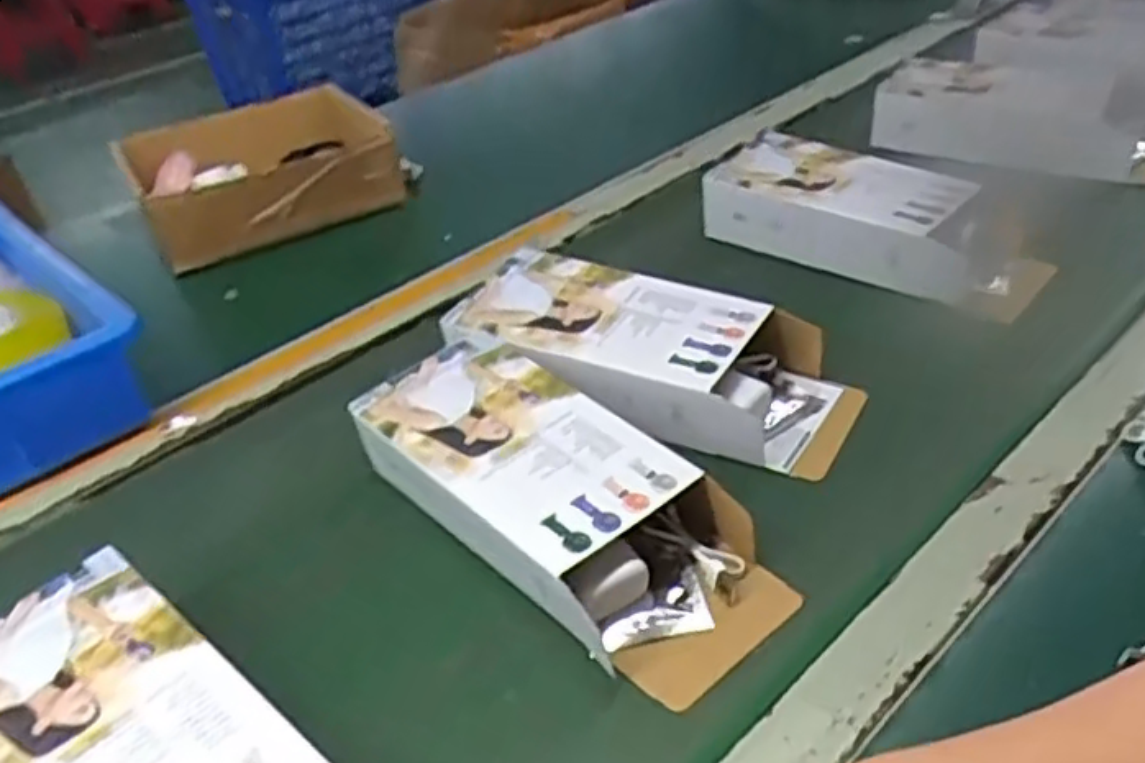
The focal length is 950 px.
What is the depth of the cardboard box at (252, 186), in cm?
85.2
